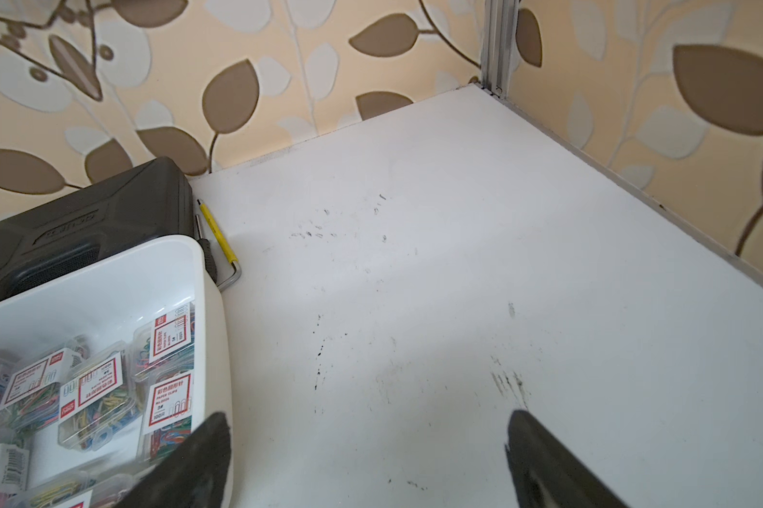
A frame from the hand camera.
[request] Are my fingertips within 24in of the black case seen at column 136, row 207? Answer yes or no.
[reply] Yes
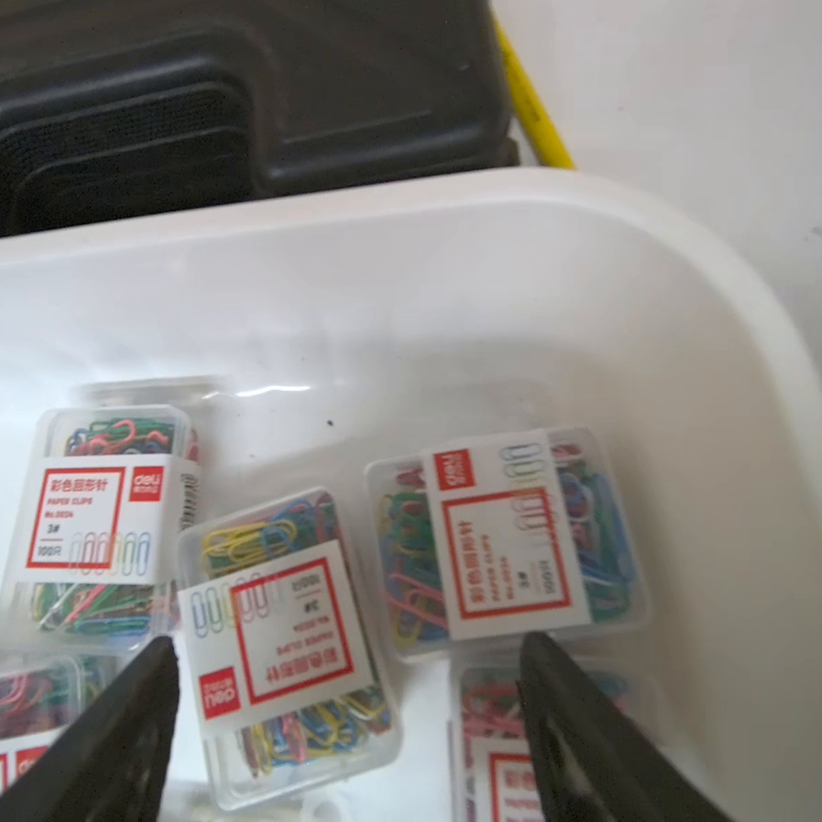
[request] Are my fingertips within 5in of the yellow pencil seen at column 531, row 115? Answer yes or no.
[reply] No
